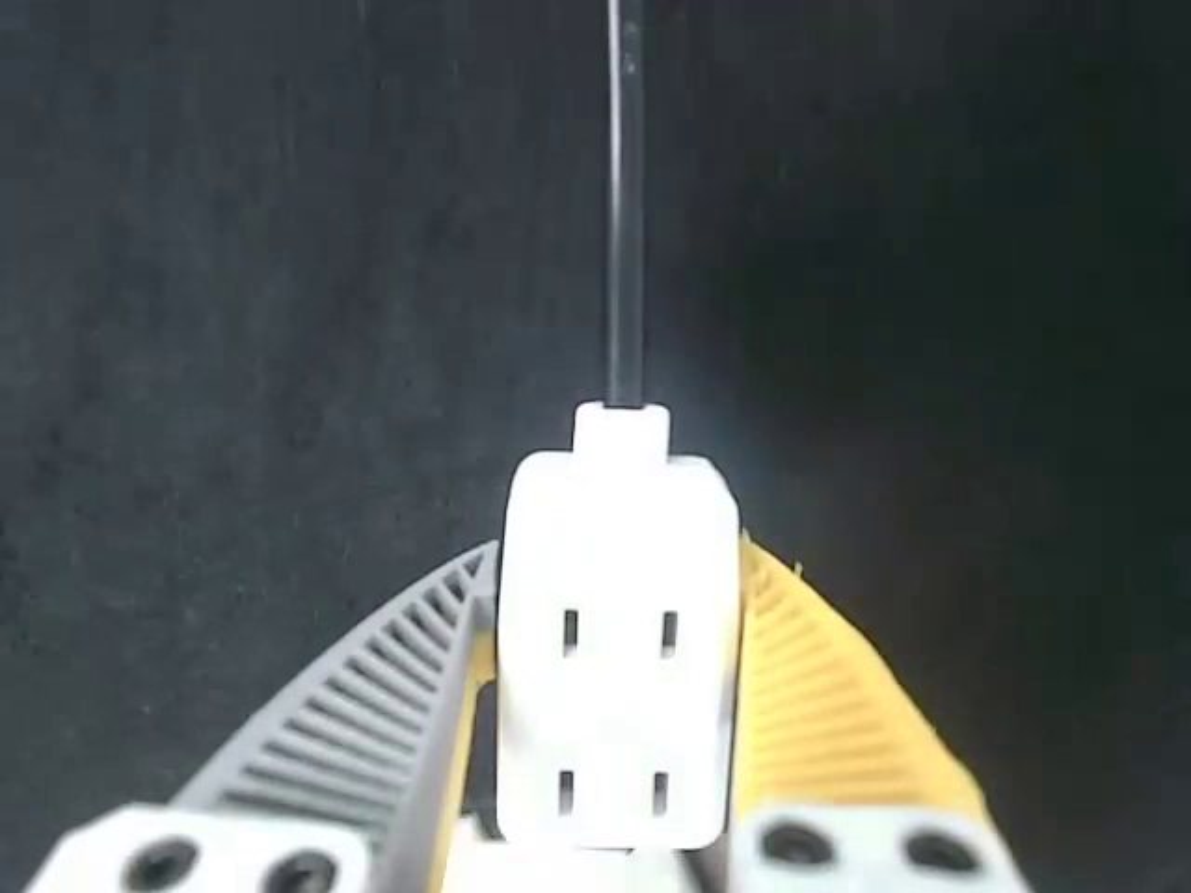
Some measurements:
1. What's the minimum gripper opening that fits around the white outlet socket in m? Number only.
0.034
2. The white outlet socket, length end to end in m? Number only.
0.063
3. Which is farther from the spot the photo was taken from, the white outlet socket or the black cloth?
black cloth
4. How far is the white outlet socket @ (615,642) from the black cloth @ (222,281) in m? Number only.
0.126
